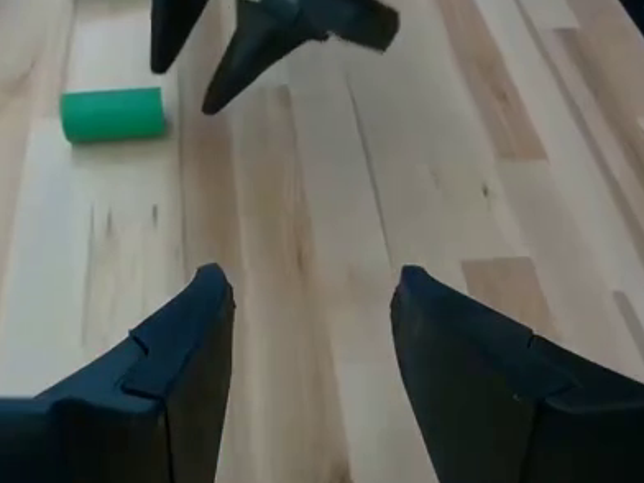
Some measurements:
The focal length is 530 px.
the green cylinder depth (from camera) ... 12.9 in.
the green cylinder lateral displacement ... 4.1 in left.
